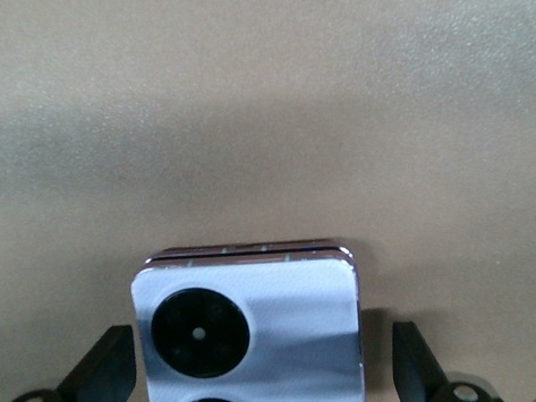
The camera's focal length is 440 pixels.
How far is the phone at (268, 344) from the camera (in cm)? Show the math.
Real size ≈ 6.8 cm
Edges: (142, 351), (360, 340)
Size in pixels = √((360 − 142)² + (351 − 340)²) = 218 px
Distance from the camera = focal length × real size / size in pixels = 440 × 6.8 / 218 = 13.7 cm
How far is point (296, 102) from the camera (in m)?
0.15
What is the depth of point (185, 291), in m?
0.13
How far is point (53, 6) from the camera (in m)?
0.14
